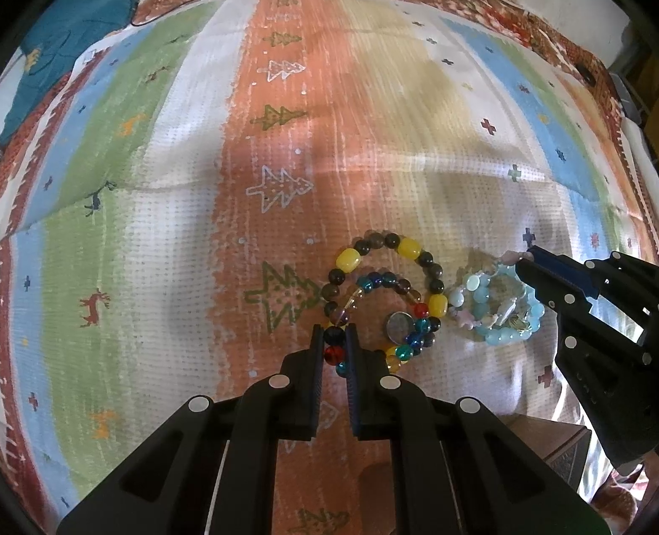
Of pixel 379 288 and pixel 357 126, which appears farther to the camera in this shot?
pixel 357 126

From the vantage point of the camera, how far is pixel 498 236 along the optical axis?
162 millimetres

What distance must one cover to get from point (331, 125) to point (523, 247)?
0.576 ft

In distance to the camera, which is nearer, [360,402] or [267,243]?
[360,402]

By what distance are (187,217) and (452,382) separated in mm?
197

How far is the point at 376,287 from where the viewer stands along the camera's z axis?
0.483ft

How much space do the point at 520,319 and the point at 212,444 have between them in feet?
0.647

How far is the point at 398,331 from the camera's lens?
5.68 inches

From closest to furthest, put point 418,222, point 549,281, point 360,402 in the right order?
point 360,402 → point 549,281 → point 418,222

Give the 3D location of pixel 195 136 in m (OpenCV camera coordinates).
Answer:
(-0.101, -0.098, 0.157)

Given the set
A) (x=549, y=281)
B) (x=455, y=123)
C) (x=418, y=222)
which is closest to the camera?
(x=549, y=281)

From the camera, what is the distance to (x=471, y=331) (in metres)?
0.147

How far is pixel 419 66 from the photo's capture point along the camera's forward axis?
202 millimetres

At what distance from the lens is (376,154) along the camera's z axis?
0.546 ft

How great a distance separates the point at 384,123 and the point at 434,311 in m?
0.142

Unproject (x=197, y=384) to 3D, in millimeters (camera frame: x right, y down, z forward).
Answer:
(-73, 65, 120)

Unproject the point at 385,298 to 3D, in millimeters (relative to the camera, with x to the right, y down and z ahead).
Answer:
(32, 18, 148)

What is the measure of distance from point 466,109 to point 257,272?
0.235m

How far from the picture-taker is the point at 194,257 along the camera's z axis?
138mm

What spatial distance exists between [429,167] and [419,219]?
0.144ft

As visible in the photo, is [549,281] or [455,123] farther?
[455,123]

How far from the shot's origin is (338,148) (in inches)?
6.51

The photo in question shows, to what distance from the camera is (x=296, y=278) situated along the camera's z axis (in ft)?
0.476
